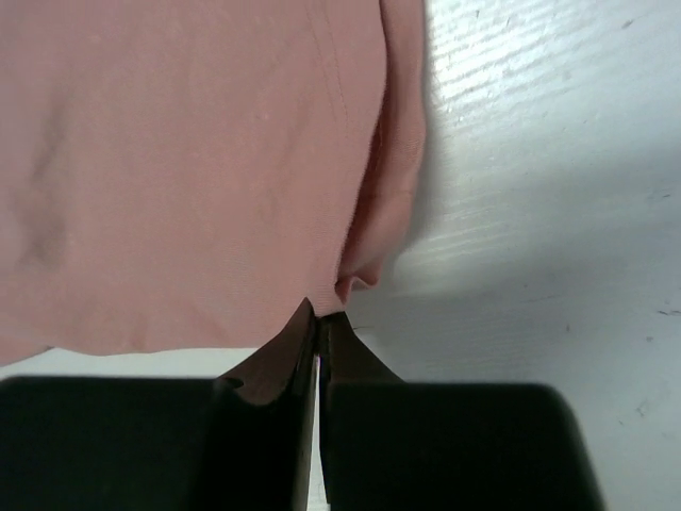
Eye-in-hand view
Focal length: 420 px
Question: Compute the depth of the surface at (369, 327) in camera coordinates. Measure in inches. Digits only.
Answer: 6.7

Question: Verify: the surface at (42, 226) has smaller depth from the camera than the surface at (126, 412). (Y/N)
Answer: N

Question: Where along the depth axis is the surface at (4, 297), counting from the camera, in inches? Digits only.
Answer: 8.8

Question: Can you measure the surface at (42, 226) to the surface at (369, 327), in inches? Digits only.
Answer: 6.8

